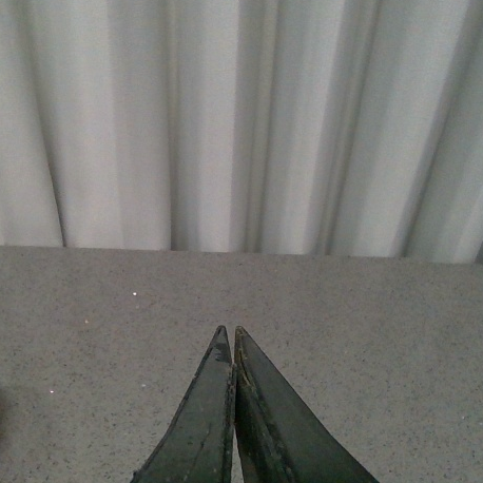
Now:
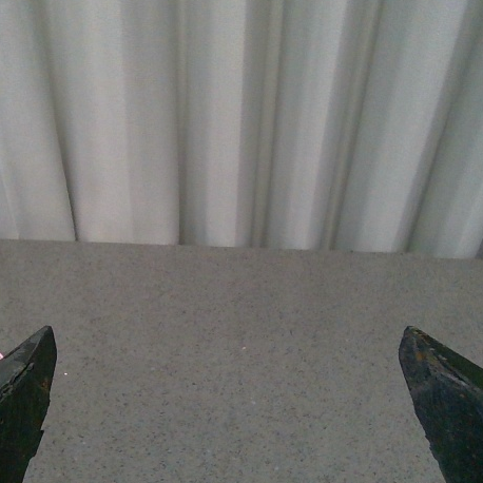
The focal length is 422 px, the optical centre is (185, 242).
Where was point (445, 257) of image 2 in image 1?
[444, 262]
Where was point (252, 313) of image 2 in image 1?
[247, 324]
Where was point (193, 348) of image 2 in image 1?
[185, 362]
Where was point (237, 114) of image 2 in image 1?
[231, 115]
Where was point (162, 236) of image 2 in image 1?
[154, 241]
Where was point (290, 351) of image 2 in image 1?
[287, 365]
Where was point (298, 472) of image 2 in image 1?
out of view
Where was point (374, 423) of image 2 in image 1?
[376, 442]
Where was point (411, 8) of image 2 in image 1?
[411, 6]
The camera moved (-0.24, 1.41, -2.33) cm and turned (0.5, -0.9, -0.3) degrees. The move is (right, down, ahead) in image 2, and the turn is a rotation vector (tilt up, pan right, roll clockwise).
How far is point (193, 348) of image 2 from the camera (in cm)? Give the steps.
Same point in image 1: (185, 362)
Lens distortion: small
With the camera's turn undone = (185, 362) rotated by (-0.5, 0.9, 0.3) degrees = (191, 366)
Parallax in y = 366 - 348 = 18 px
Pixels from centre = 366 - 242 = 124 px
Depth = (focal length * move down - pixels from centre * move ahead) / parallax = (422 * 1.41 - 124 * (-2.33)) / 18 = (595.02 - (-288.92)) / 18 = 883.94 / 18 = 49.1 cm
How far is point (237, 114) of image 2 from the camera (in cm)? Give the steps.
Same point in image 1: (231, 115)
Lens distortion: small
With the camera's turn undone = (231, 115) rotated by (-0.5, 0.9, 0.3) degrees = (238, 119)
Parallax in y = 119 - 114 = 5 px, too small to triangulate
Estimated depth ≈ 58.7 cm
